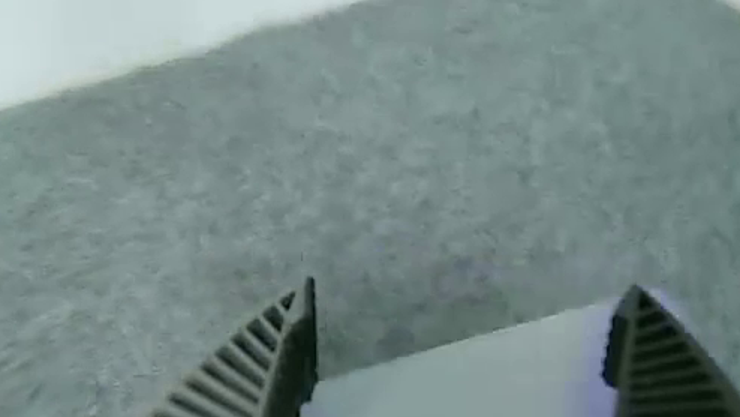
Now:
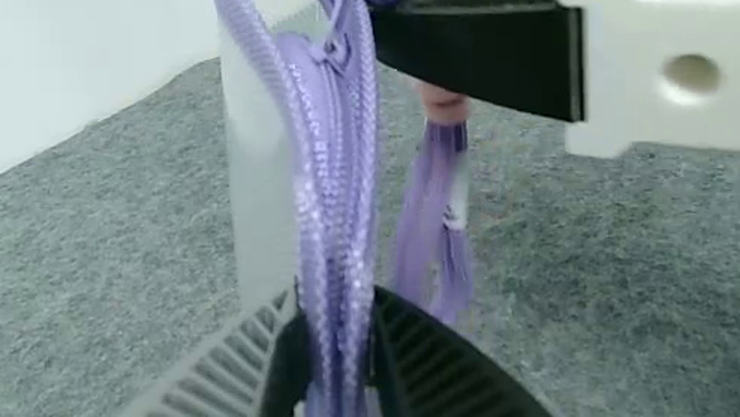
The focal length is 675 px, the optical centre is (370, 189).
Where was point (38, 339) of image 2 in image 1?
[28, 356]
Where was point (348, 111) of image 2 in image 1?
moved
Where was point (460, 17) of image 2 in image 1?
moved
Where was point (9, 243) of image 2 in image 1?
[20, 207]
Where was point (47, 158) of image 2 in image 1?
[82, 99]
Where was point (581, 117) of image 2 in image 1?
moved
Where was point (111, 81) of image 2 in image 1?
[173, 27]
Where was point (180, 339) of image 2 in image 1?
hidden
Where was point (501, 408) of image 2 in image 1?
on the gripper
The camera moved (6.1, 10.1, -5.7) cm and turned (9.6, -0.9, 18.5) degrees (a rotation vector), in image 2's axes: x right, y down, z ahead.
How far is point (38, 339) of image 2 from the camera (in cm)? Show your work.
In image 1: (28, 356)
Lens distortion: small
Corrected for the turn = (28, 356) rotated by (-9.6, 0.9, -18.5) degrees = (111, 587)
Disparity in y = 587 − 339 = 248 px
Pixels from centre = 587 − 189 = 398 px
Depth = (focal length × move down − pixels from centre × move ahead) ÷ disparity = (675 × 10.1 − 398 × (-5.7)) ÷ 248 = (6817.5 − (-2268.6)) ÷ 248 = 9086.1 ÷ 248 = 36.6 cm
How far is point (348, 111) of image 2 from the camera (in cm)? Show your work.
In image 1: it moved, so can't triangulate
Depth ≈ 13.8 cm
